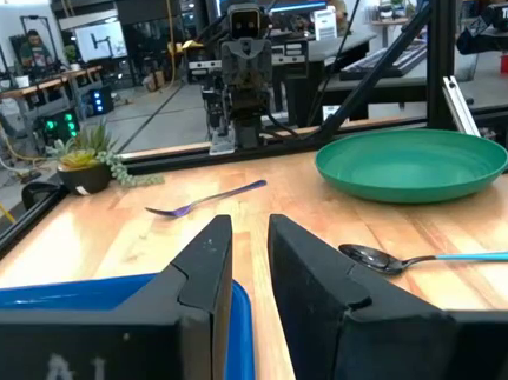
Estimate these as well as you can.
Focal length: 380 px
> Where does the spoon at 373,258 sit, left or right, with respect to the gripper?
Right
> Tell me the distance between the camera and the spoon at 373,258. Use centimeters.
About 37.5 cm
> Vertically, in the gripper's view, how far is the spoon at 373,258 from the jaws' center line in centimeters?
15.3 cm down
